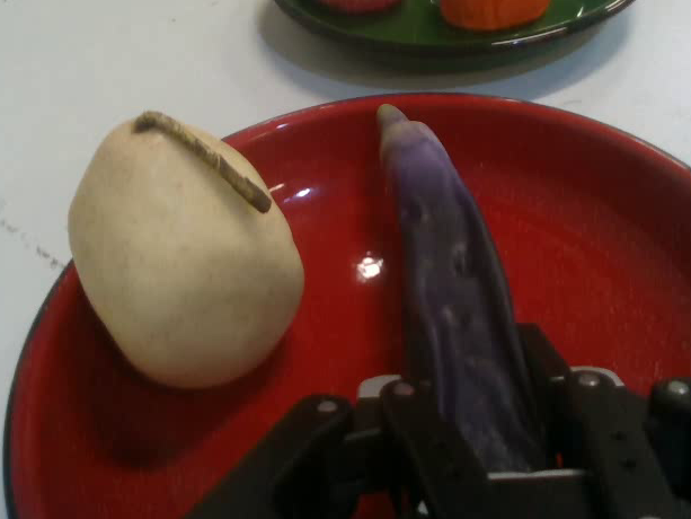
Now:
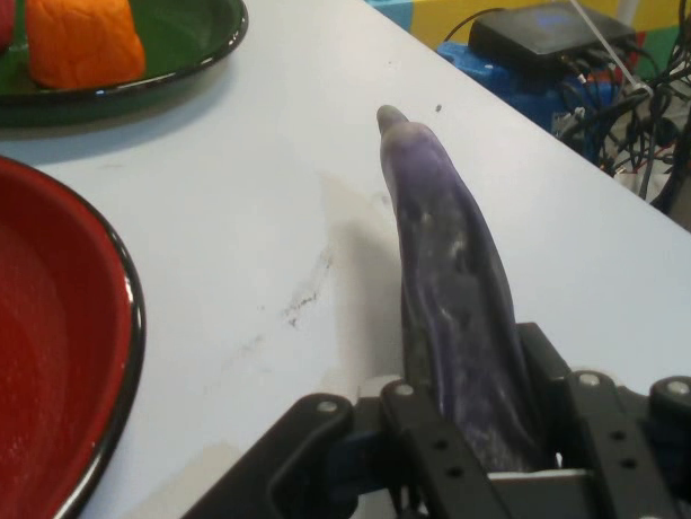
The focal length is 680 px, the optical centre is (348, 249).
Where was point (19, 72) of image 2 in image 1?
[428, 18]
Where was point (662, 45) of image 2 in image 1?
out of view
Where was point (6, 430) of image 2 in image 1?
[637, 353]
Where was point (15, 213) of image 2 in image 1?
[558, 156]
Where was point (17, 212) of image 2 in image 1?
[561, 155]
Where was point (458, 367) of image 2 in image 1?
moved
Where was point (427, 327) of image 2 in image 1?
moved
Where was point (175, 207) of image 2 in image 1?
[652, 137]
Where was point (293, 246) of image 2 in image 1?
out of view
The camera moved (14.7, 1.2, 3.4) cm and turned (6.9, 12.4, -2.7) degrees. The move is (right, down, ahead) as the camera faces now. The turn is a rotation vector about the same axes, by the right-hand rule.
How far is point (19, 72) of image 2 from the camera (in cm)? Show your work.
Match in image 1: (428, 18)
Lens distortion: small
With the camera's turn undone = (428, 18) rotated by (-6.9, -12.4, 2.7) degrees = (288, 107)
Disparity in x = 288 - 19 = 269 px
Pixels from centre = 288 - 348 = -60 px
Depth = (focal length * move right - pixels from centre * move ahead) / disparity = (680 * 14.7 - (-60) * 3.4) / 269 = (9996 - (-204)) / 269 = 10200 / 269 = 37.9 cm
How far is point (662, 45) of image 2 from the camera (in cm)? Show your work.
Match in image 1: out of view, so can't triangulate
Depth by eye ≈ 176.1 cm
